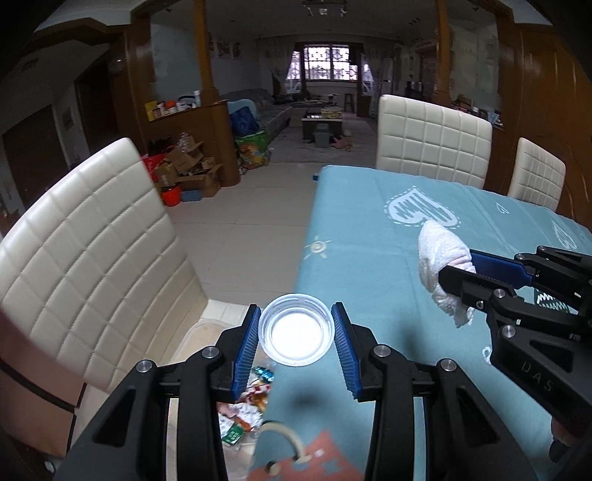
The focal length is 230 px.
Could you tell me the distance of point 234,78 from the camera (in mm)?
3242

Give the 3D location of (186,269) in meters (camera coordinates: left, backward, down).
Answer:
(0.269, -0.511, 0.044)

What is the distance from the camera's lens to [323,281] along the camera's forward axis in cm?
28.8

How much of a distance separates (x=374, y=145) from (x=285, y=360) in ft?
11.51

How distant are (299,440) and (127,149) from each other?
506 millimetres

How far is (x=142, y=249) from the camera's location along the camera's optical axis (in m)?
0.38

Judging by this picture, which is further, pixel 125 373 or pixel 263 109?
pixel 263 109

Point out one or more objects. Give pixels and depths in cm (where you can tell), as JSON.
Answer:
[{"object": "white wadded tissue", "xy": [440, 259], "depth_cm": 12.7}, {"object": "clear plastic lid", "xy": [295, 329]}, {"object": "translucent bin", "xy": [192, 333], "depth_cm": 38.9}]

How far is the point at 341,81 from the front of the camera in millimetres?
4317

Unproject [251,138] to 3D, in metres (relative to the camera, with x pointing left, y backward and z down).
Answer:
(0.493, -2.231, -1.237)

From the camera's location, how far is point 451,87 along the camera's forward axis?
1434 mm

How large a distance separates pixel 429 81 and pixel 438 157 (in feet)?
12.28

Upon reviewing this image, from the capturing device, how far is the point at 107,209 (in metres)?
0.29

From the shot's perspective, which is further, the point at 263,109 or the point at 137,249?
the point at 263,109

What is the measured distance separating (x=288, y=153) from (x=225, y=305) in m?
2.58

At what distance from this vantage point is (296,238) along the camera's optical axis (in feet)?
4.99

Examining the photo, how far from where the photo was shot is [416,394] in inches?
2.39

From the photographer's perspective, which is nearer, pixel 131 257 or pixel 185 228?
pixel 131 257
